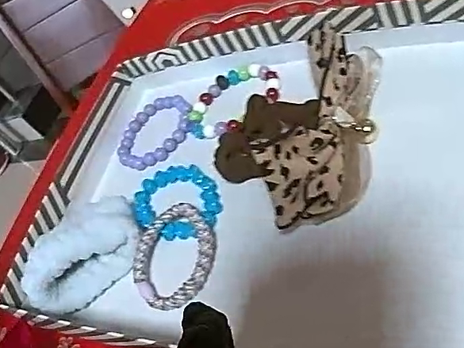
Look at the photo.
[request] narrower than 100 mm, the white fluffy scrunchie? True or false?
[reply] true
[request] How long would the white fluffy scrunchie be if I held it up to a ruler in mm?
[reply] 83 mm
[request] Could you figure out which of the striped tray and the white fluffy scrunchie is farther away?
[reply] the white fluffy scrunchie
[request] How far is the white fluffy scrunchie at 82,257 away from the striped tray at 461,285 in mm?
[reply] 209 mm
